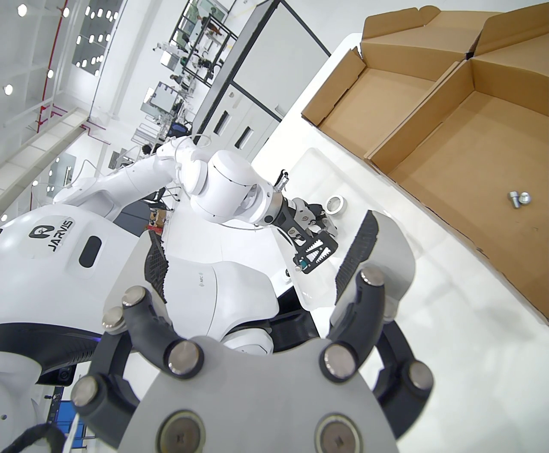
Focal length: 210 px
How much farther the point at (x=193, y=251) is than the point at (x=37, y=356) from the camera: 2.942 m.
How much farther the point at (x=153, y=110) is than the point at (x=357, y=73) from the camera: 4.702 m.
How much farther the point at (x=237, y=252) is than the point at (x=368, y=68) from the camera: 1.536 m.
